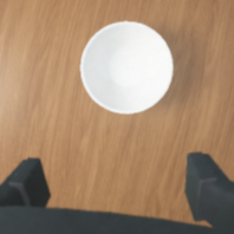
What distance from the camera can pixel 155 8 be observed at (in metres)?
0.392

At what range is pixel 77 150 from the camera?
44.4 centimetres

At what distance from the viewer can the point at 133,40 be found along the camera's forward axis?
39.2 cm

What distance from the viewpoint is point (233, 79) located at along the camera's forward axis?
40.0cm

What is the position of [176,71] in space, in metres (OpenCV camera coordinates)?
(0.114, -0.086, 0.407)

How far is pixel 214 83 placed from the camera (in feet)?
1.326

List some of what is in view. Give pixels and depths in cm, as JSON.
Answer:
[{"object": "bowl", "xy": [127, 67], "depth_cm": 40.9}]

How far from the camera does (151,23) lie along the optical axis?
0.397 meters

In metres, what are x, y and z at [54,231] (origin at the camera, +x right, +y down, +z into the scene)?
(-0.007, 0.013, 0.022)

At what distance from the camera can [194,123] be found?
0.419 m

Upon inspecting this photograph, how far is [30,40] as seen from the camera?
1.376 ft
